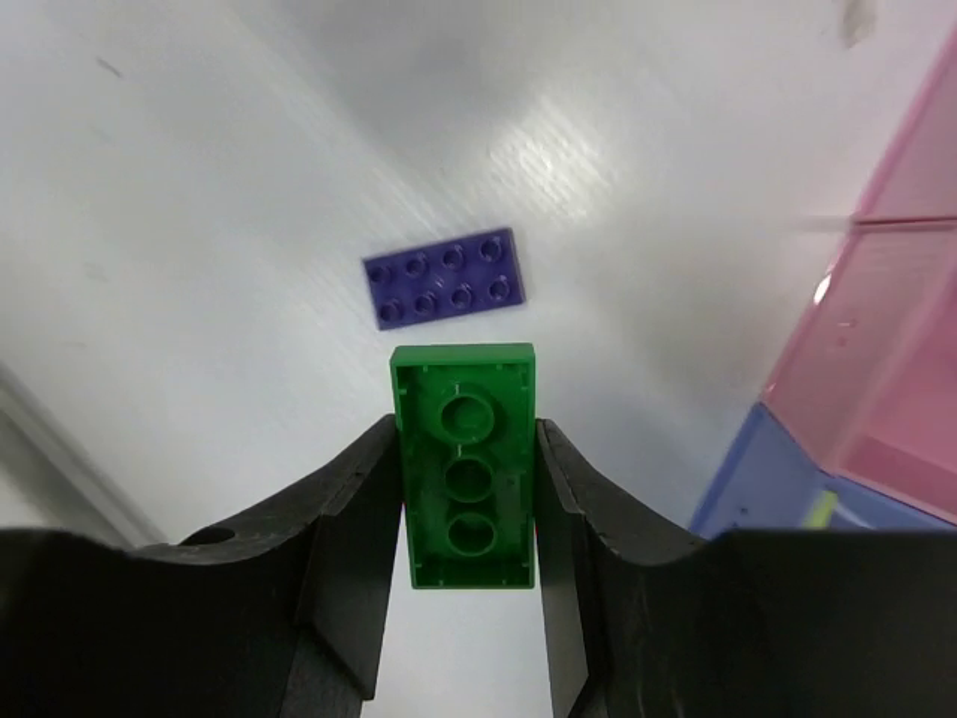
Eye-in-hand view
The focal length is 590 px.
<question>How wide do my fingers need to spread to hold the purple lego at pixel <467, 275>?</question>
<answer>30 mm</answer>
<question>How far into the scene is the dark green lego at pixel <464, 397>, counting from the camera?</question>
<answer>129 mm</answer>
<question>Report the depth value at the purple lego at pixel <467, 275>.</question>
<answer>236 mm</answer>
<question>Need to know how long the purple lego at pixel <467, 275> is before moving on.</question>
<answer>62 mm</answer>
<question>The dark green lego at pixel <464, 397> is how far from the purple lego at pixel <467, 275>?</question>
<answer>115 mm</answer>
